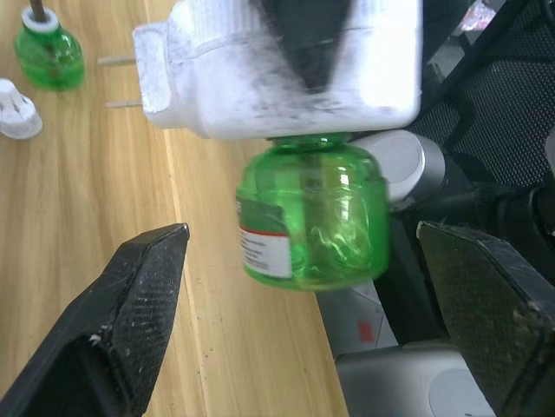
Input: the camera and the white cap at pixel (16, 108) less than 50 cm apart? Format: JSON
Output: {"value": true}
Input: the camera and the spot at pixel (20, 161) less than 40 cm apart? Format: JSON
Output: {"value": true}
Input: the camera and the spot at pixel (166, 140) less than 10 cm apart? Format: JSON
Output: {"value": false}
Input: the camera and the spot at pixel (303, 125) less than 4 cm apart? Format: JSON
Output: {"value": false}
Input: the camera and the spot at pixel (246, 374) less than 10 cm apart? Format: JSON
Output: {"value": false}
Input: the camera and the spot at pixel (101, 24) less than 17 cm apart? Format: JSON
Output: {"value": false}
